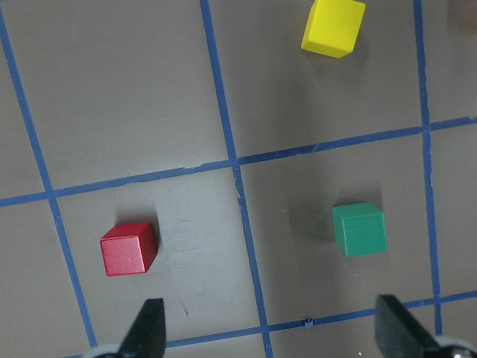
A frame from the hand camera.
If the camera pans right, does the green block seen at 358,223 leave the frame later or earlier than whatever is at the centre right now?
later
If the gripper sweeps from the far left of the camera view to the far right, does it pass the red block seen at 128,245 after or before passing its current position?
before
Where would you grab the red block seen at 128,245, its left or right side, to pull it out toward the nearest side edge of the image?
left
